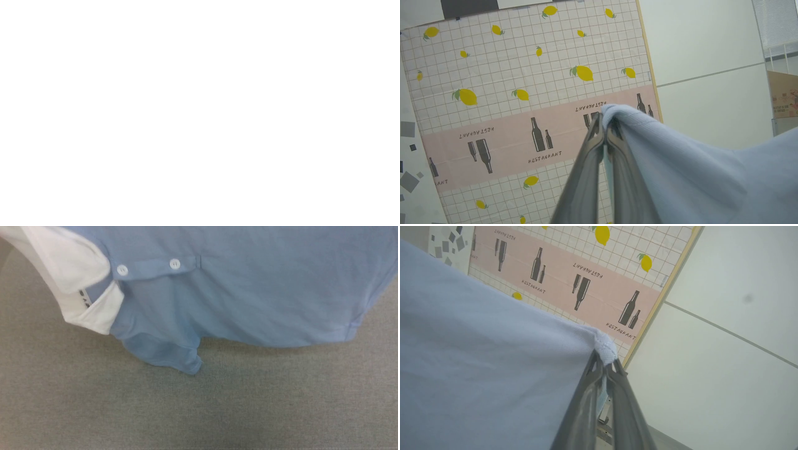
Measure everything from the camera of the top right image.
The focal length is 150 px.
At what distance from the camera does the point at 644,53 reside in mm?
832

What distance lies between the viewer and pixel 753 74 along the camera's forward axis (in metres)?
1.158

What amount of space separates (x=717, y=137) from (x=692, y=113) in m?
0.292

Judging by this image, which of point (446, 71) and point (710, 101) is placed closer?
point (446, 71)

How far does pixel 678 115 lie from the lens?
1060 millimetres

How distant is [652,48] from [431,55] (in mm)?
1208

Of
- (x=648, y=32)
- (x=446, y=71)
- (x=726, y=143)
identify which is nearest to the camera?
(x=446, y=71)

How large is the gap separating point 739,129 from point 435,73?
1.952 meters

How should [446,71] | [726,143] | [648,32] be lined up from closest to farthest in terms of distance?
1. [446,71]
2. [648,32]
3. [726,143]

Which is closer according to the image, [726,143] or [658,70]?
[658,70]

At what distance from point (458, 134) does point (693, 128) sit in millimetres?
1408

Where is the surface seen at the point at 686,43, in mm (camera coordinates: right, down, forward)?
(629, -457, 1065)

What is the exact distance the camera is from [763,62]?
1183mm

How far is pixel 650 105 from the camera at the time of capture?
0.845m

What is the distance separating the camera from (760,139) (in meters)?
1.178

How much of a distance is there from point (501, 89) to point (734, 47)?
5.352ft

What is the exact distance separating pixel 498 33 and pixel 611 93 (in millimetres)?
628

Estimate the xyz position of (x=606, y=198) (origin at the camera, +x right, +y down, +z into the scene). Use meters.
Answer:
(0.040, 0.488, 0.795)

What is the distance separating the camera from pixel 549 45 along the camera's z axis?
750 millimetres

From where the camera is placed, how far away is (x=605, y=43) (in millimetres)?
796

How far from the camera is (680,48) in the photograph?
1059 millimetres

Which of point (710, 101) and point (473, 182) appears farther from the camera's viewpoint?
point (710, 101)

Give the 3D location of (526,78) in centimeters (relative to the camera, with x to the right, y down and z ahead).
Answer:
(-35.1, -14.2, 73.7)
